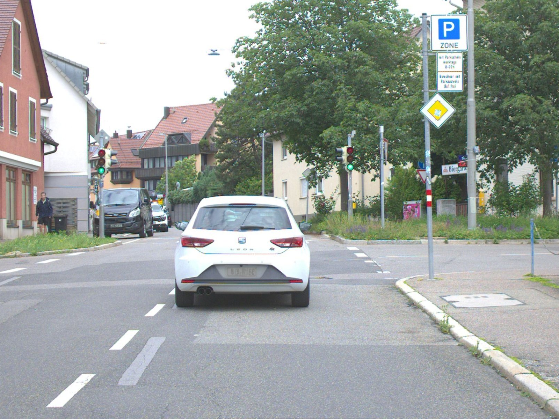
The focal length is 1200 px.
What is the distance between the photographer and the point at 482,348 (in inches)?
444

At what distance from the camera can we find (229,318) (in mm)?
14275

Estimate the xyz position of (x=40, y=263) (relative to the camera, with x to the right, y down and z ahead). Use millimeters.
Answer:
(-5299, 1187, 26559)

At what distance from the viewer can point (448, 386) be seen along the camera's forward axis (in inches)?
371

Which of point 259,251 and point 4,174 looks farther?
point 4,174

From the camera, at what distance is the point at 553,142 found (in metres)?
36.4

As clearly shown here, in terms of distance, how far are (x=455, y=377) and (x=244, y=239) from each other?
16.7ft

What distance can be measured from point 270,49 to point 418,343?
37.6 metres

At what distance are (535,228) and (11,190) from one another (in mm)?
19023

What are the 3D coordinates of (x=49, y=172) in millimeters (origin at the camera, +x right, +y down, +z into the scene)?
(-9293, -1486, 48389)

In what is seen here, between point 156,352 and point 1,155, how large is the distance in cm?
3068

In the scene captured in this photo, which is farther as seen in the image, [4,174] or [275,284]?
[4,174]

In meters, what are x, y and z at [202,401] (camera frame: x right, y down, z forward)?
(-0.55, 1.38, 8.67)

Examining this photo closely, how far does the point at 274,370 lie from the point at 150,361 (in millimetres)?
1237

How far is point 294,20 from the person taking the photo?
158 feet

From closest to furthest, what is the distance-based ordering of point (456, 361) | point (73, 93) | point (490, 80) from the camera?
1. point (456, 361)
2. point (490, 80)
3. point (73, 93)

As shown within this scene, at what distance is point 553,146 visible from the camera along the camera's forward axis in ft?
121

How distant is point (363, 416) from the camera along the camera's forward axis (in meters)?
8.12

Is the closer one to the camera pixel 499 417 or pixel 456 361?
pixel 499 417

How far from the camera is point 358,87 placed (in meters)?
44.5

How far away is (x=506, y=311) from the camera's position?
14300 mm

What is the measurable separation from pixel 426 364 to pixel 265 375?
1.55 metres

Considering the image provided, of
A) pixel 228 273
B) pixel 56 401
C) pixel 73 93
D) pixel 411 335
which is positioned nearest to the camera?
pixel 56 401
